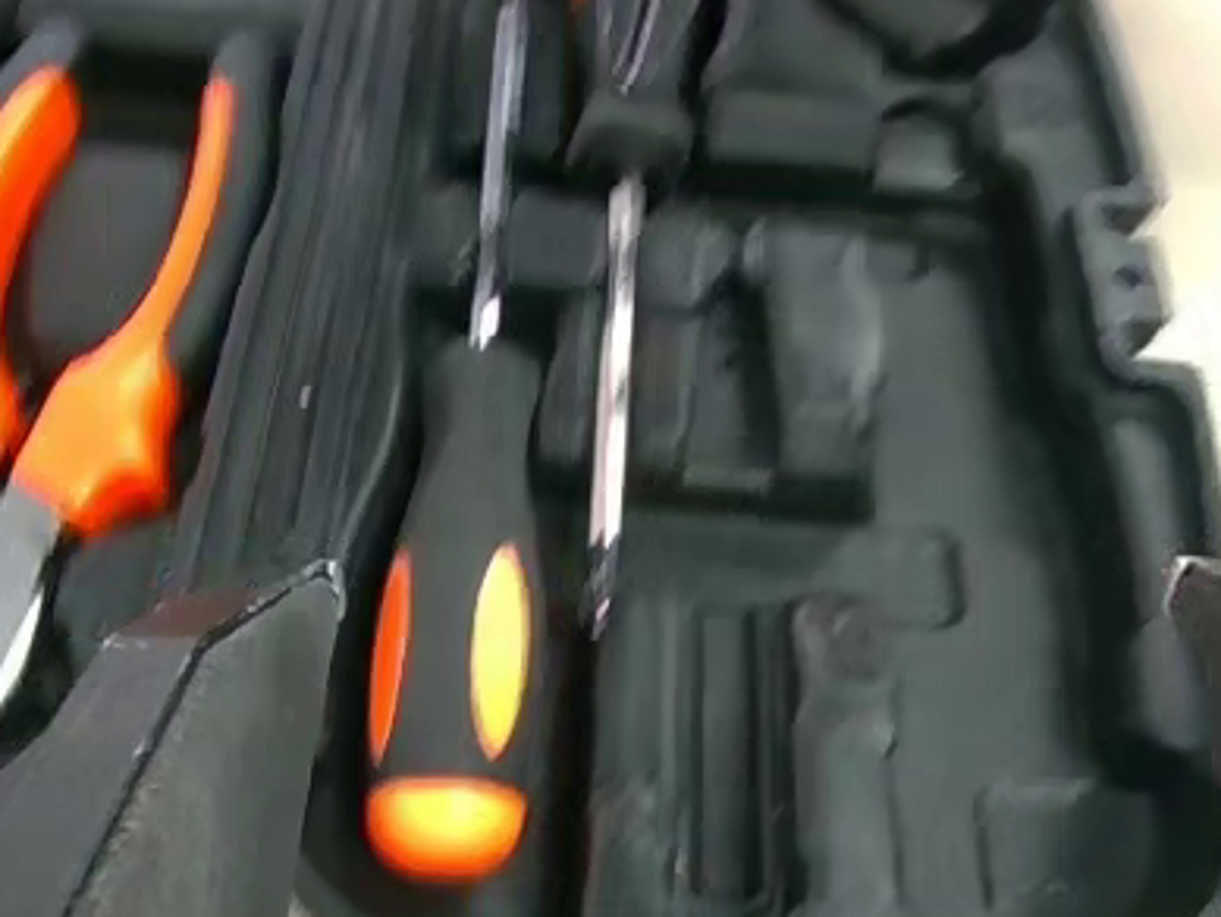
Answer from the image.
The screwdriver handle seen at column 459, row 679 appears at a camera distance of 16.8cm.
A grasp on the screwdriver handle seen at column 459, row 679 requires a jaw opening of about 2.3cm.
